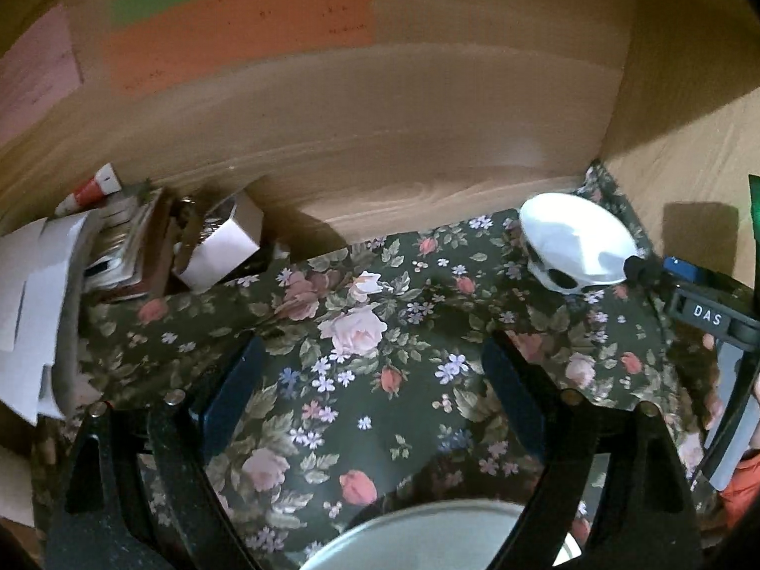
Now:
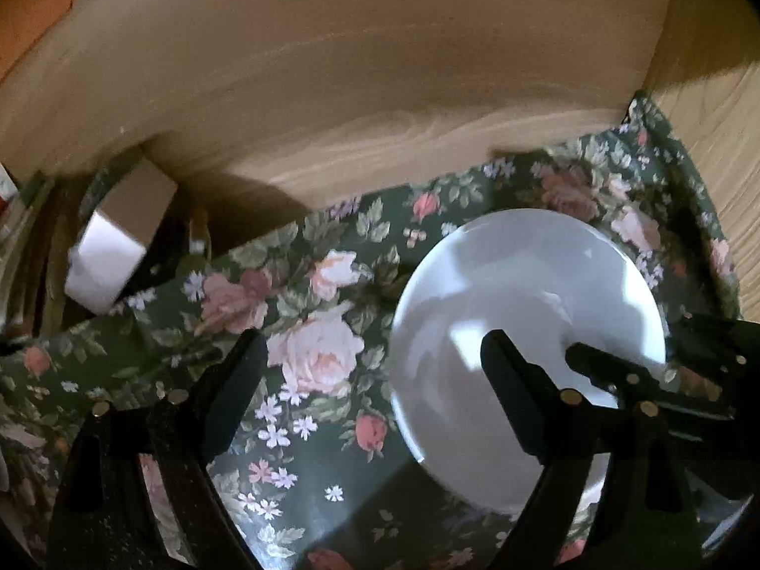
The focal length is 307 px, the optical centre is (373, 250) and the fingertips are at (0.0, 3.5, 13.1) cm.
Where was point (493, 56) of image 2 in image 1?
[481, 146]
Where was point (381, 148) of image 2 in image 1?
[401, 206]
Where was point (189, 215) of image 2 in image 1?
[274, 235]
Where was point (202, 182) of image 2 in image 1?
[281, 215]
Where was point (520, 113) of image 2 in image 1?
[498, 183]
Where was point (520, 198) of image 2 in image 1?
[494, 243]
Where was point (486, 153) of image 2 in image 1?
[472, 211]
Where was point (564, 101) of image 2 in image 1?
[533, 173]
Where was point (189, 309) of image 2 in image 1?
[278, 292]
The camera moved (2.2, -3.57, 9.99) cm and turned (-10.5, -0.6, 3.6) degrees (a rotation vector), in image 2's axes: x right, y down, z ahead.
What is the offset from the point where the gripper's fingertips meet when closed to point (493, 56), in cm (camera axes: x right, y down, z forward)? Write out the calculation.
Same point in image 1: (481, 146)
Lens distortion: too large to triangulate
Depth by eye ≈ 16.0 cm
Right of the camera ≈ 7.9 cm
Down from the camera ≈ -12.7 cm
From the fingertips = (right, down, depth) - fingertips = (7.9, -12.7, 16.0) - (0.0, 3.5, 13.1) = (7.9, -16.2, 2.9) cm
Between the fingers? no
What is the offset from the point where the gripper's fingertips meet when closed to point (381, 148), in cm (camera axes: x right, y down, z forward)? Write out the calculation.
Same point in image 1: (401, 206)
Lens distortion: small
Corrected for the turn = (401, 206) rotated by (10.5, 0.6, -3.6) degrees = (401, 144)
Shift in x = 401 - 381 = 20 px
Pixels from centre = 401 - 373 = 28 px
Depth = (focal length × move right - pixels from centre × move ahead) / shift = (307 × 2.2 - 28 × 9.99) / 20 = (675.4 - 279.72) / 20 = 395.68 / 20 = 19.8 cm
Right of the camera ≈ 0.6 cm
Down from the camera ≈ -6.9 cm
From the fingertips = (right, down, depth) - fingertips = (0.6, -6.9, 19.8) - (0.0, 3.5, 13.1) = (0.6, -10.4, 6.7) cm
Between the fingers? no
